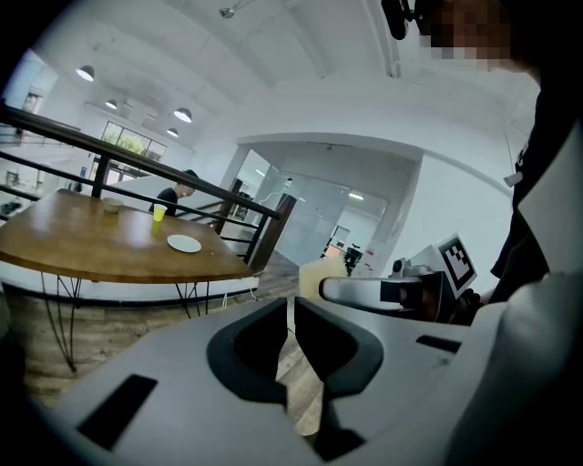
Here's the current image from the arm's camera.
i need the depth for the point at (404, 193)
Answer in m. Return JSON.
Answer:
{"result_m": 2.663}
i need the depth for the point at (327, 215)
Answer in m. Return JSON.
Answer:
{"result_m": 3.663}
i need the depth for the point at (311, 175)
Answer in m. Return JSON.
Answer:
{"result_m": 3.945}
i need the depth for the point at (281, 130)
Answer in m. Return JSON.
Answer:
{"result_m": 2.060}
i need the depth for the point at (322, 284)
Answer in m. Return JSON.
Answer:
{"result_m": 0.137}
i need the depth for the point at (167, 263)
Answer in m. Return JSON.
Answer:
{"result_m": 0.412}
